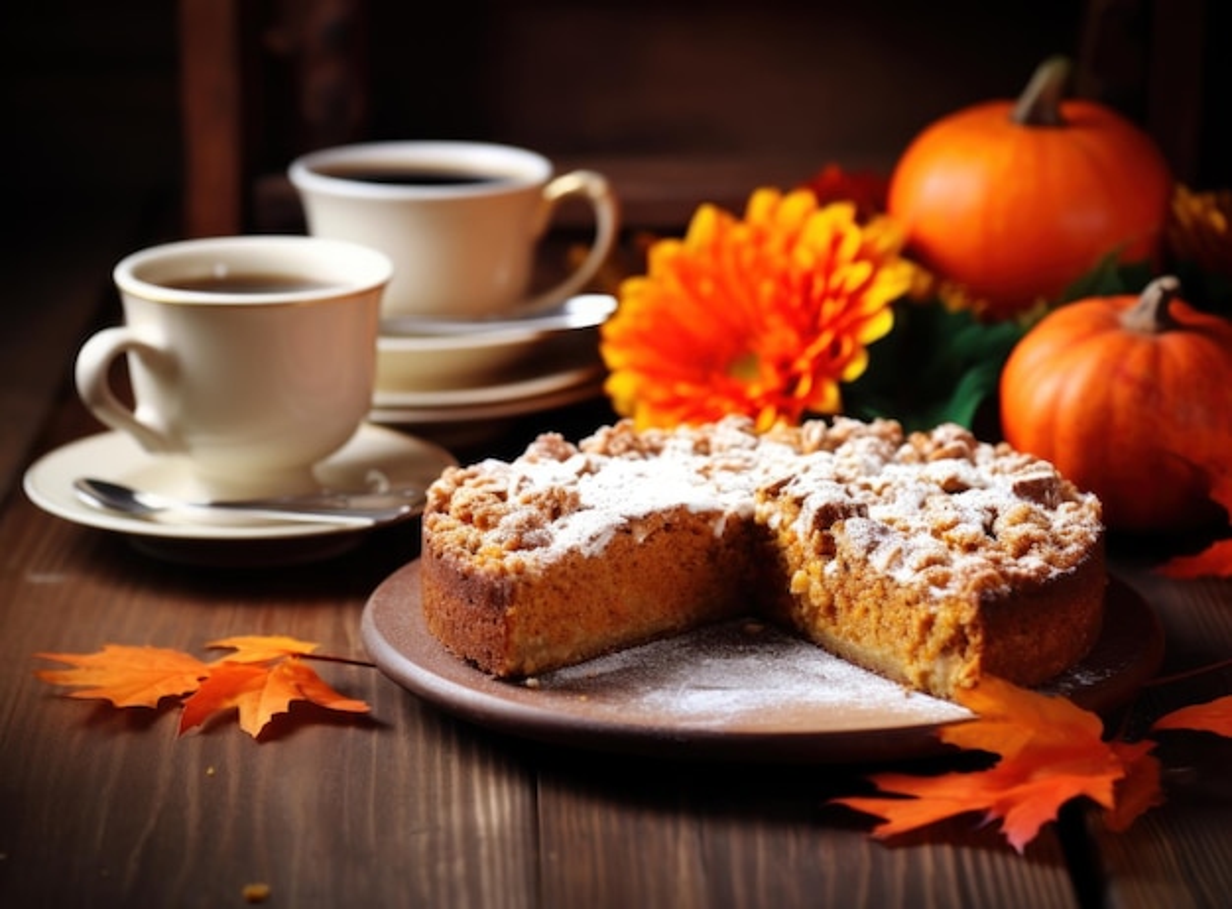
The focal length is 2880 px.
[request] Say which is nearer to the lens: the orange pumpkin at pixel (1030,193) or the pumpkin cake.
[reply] The pumpkin cake
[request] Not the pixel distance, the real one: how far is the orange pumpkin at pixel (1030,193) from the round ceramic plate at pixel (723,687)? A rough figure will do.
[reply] 35 cm
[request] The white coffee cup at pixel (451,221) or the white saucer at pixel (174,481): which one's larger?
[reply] The white saucer
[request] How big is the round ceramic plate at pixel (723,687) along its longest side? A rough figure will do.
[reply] 24 cm
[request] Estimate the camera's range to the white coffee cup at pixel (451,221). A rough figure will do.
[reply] 115 cm
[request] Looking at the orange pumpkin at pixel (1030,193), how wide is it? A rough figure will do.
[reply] 12 cm
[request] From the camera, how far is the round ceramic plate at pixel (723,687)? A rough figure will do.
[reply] 90 cm
